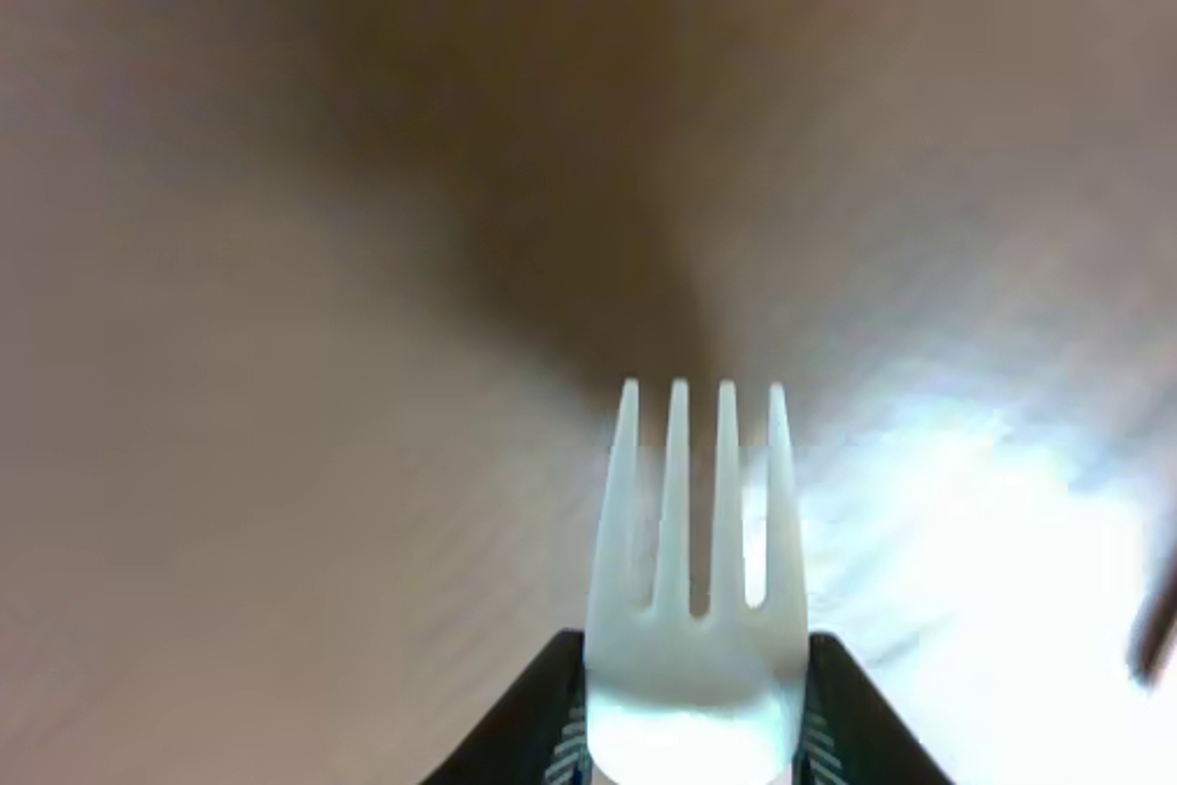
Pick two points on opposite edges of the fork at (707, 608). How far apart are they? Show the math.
Actual size ≈ 2.6 cm
Edges: (588, 608), (806, 608)
Apparent size = 806 − 588 = 218 px
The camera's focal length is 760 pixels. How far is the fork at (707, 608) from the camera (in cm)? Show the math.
Distance = focal length × actual size ÷ apparent size = 760 × 2.6 ÷ 218 = 9.1 cm
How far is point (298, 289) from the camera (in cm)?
11.7
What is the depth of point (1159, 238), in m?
0.107
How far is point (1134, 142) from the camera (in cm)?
10.2
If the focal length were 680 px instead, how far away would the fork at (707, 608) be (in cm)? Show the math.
Distance = focal length × actual size ÷ apparent size = 680 × 2.6 ÷ 218 = 8.1 cm
